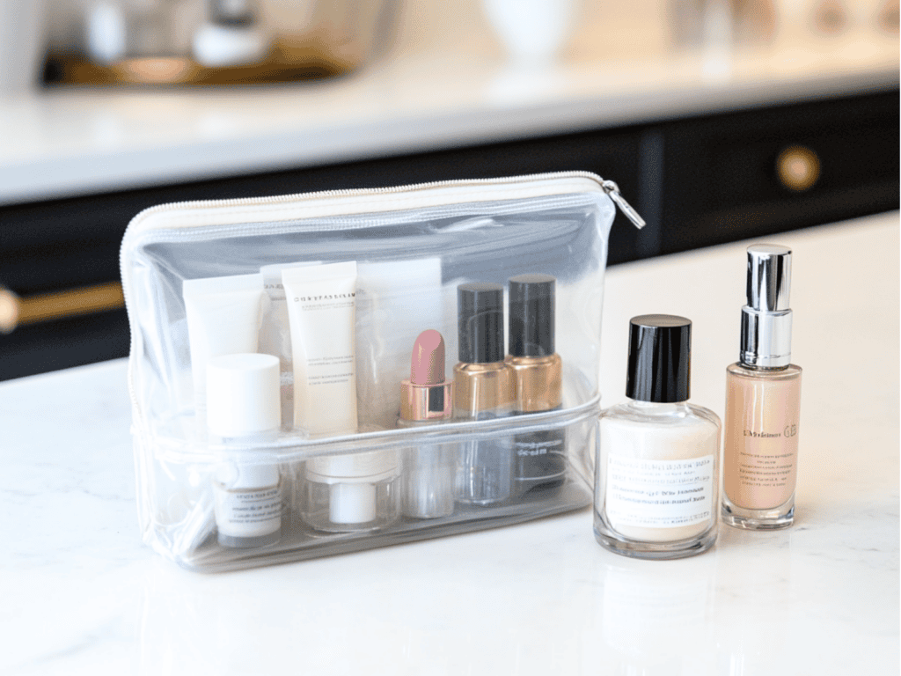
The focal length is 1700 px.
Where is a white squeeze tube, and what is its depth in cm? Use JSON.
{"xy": [331, 391], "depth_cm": 64.7}
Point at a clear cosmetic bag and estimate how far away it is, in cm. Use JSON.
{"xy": [362, 367], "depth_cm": 65.7}
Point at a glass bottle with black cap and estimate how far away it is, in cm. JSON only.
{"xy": [658, 451], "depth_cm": 63.6}
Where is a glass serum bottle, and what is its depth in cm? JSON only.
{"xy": [762, 401], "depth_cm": 66.5}
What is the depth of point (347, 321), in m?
0.648
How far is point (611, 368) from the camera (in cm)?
85.3
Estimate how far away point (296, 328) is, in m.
0.644
